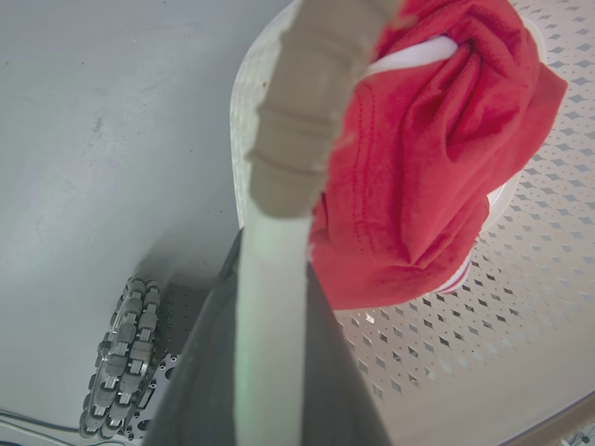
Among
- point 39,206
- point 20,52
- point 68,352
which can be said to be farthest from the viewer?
point 68,352

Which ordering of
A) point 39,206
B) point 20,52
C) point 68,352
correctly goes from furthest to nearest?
point 68,352, point 39,206, point 20,52

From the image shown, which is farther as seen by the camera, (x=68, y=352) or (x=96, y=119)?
(x=68, y=352)

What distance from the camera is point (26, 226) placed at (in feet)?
1.225

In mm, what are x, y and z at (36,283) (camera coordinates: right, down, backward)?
(-384, 90, -411)

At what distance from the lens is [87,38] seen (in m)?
0.312

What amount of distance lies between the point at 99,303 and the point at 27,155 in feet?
0.791

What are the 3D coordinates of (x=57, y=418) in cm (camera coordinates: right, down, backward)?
(-44.7, 36.7, -52.2)

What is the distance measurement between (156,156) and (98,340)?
334 mm

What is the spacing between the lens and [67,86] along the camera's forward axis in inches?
12.76

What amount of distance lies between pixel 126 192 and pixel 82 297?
190mm

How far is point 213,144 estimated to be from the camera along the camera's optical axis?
40.8 cm

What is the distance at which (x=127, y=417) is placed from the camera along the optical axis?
0.322m

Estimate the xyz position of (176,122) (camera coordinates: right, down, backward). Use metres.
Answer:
(-0.157, -0.130, -0.379)

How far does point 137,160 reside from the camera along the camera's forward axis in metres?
0.383

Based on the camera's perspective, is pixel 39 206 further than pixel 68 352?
No

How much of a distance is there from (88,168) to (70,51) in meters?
0.137

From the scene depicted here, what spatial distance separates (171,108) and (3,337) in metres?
0.451

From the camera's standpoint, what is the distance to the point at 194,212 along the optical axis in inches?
17.32

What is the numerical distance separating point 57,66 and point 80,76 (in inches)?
1.04

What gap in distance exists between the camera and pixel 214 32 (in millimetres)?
345

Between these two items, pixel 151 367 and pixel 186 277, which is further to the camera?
pixel 186 277

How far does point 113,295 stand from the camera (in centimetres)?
45.5
